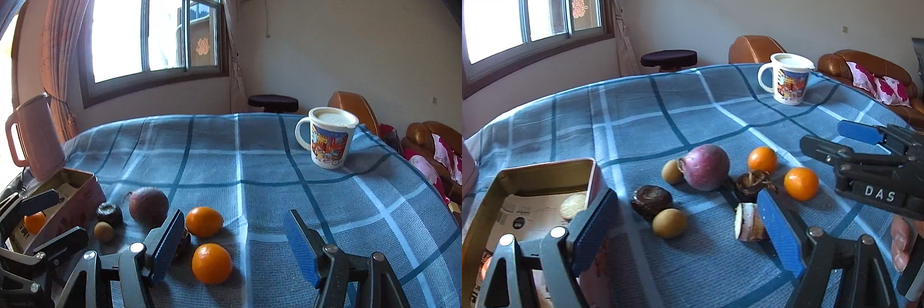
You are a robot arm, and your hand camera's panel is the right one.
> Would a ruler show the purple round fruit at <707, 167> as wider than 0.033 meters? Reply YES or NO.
YES
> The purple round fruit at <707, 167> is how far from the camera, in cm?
18.8 centimeters
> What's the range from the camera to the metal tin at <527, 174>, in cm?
18.3 centimeters
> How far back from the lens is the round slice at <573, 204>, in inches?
6.2 inches
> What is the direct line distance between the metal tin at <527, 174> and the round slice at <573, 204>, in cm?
9.2 centimeters
